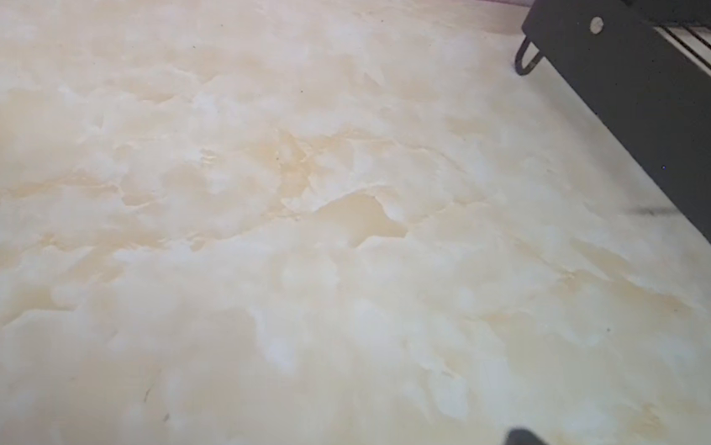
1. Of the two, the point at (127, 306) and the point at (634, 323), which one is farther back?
point at (634, 323)
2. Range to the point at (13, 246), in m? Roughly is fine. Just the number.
0.21
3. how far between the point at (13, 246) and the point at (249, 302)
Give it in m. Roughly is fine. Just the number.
0.10
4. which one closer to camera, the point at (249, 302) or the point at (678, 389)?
point at (249, 302)
